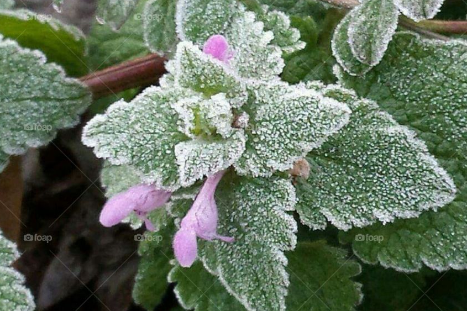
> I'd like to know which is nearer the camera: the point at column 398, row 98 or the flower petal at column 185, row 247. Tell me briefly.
The flower petal at column 185, row 247 is the nearer one.
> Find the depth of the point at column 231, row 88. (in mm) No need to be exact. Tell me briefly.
The point at column 231, row 88 sits about 138 mm away.
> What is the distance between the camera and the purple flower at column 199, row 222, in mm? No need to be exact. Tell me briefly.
133 mm, roughly.
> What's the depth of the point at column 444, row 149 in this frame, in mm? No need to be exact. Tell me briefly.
Roughly 152 mm.
